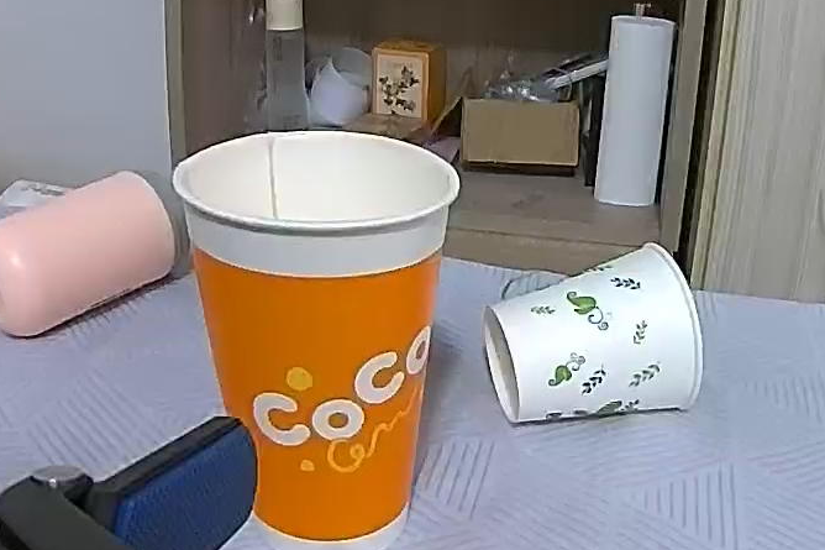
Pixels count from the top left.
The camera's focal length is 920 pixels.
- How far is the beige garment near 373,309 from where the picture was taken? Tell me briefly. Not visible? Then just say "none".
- none
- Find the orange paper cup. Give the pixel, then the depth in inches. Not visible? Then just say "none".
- 326,346, 10.4in
